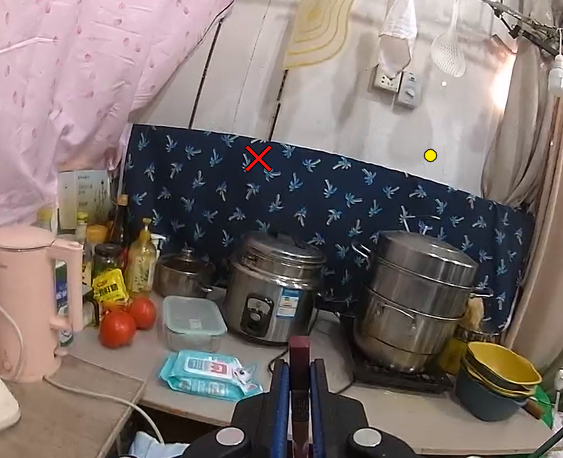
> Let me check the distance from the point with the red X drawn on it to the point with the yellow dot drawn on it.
61.0 cm.
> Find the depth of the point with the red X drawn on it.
106.5 cm.
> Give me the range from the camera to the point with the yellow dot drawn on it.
115.9 cm.
